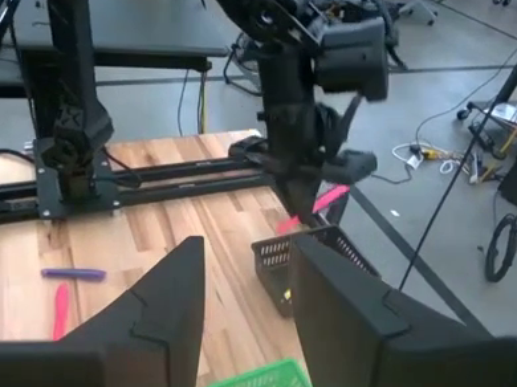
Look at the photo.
(1) how far do I still have to push forward to be even with the green basket at pixel (279,381)
Solution: 0.279m
(2) Does the green basket at pixel (279,381) sit on the left-hand side of the gripper in this picture?
Solution: No
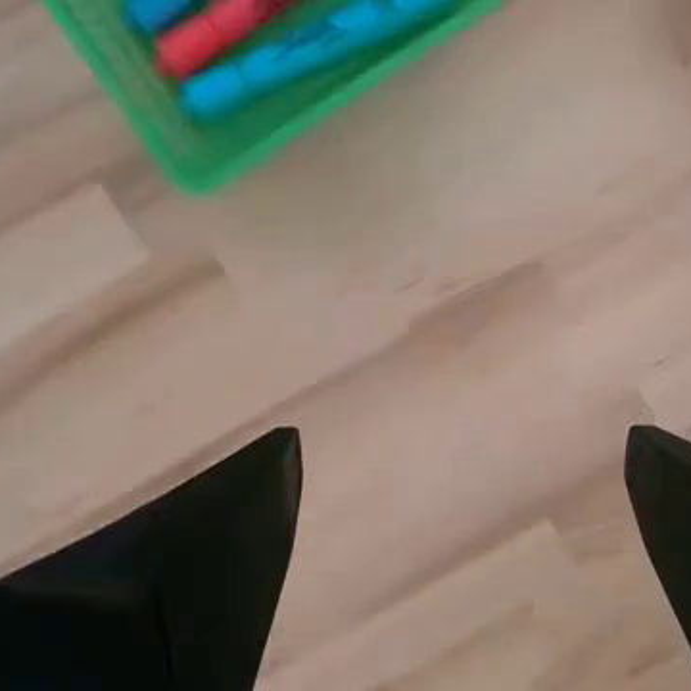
(3) how far do I still have to push forward to be even with the red marker at pixel (210,31)
Solution: 0.185m
(4) Does the red marker at pixel (210,31) sit on the left-hand side of the gripper in this picture?
Solution: Yes
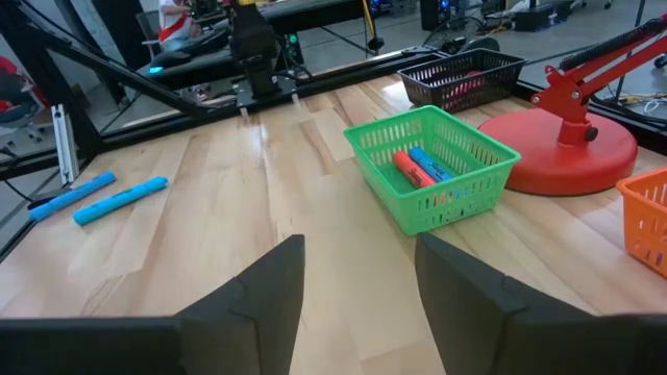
(5) how far do I still have to push forward to be even with the orange bin at pixel (642,188)
Solution: 0.120m
(6) Does the red marker at pixel (420,178) sit on the left-hand side of the gripper in this picture?
Solution: No
